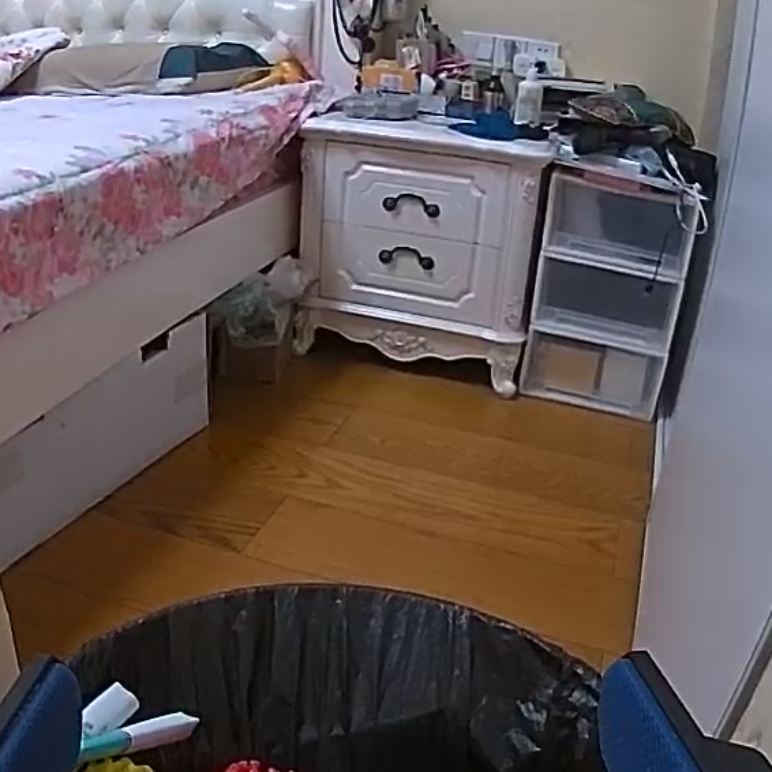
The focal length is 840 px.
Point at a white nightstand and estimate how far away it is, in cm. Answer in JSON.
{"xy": [419, 221], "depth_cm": 172.5}
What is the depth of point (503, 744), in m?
0.36
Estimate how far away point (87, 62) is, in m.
1.82
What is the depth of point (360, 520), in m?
1.42
